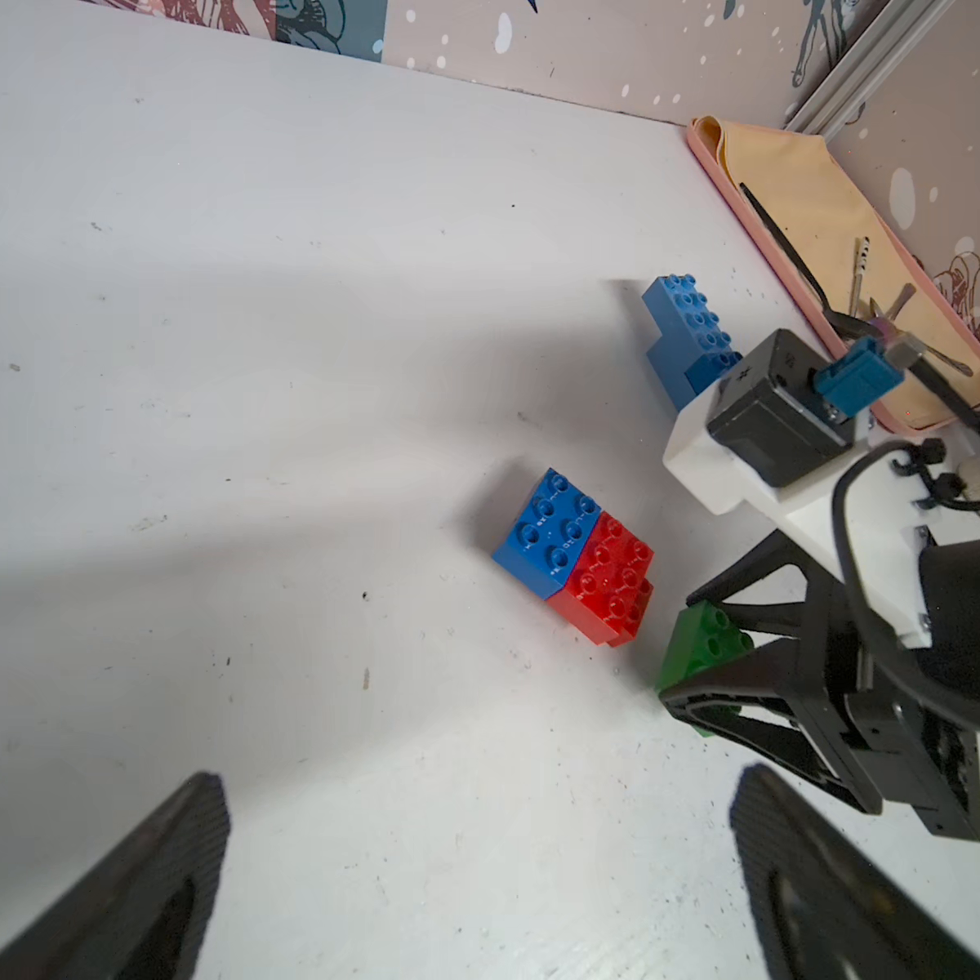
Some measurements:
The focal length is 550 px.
In which direction and by how much should the end effector translate sideways to align with the joined blue brick at pixel (541, 549) in m? Digits only. Use signs: + is right. -> +0.030
How far back from the lens is the joined blue brick at pixel (541, 549) in m? Digits only. -> 0.250
